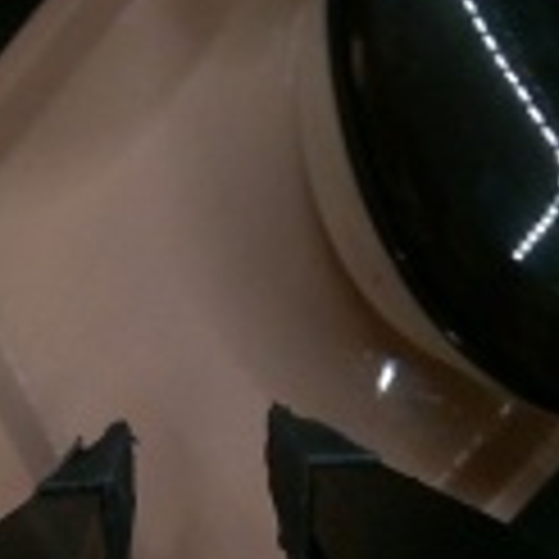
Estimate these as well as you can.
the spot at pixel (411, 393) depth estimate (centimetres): 23
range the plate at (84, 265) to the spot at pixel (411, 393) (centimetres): 11
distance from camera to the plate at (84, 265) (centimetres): 22
